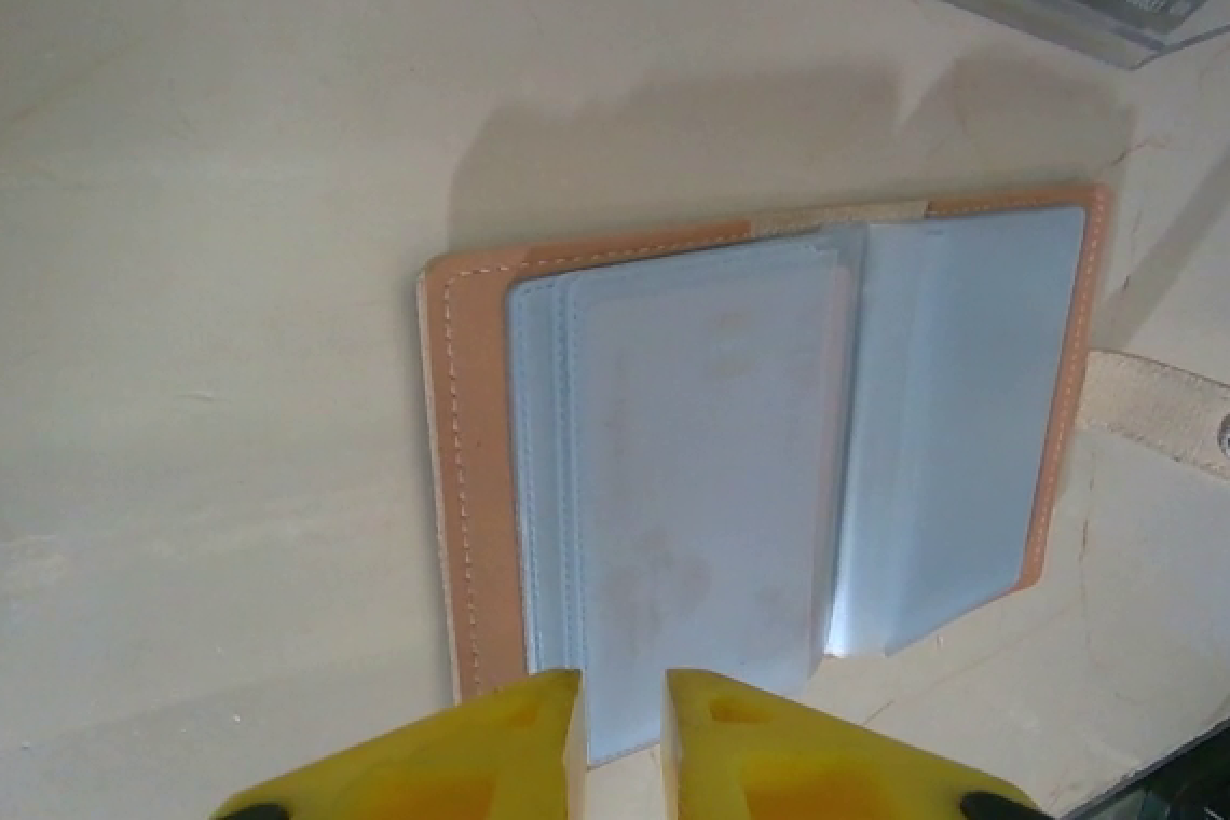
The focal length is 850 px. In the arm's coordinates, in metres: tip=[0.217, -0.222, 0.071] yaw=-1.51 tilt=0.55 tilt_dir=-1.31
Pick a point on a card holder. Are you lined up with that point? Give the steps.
Card holder: pixel (777, 439)
Spot straight below the gripper: (447, 512)
Error right in the image ≈ 0.058 m
Error up in the image ≈ 0.004 m
Image right, in the arm's axes = (cos(yaw), sin(yaw)) = (cos(-1.51), sin(-1.51)) = (0.061, -0.998)
Image up, in the arm's axes = (-sin(yaw), cos(yaw)) = (0.998, 0.061)
Move = error right × image right + error up × image up = 0.058 × (0.061, -0.998) + 0.004 × (0.998, 0.061) = (0.008, -0.058) m
Goal = tip + move = (0.217, -0.222) + (0.008, -0.058) = (0.225, -0.280) m
Distance to move = √(0.008² + (-0.058)²) = 0.059 m
Lined up (within 0.02 m)? 0.059 ≥ 0.02, so no
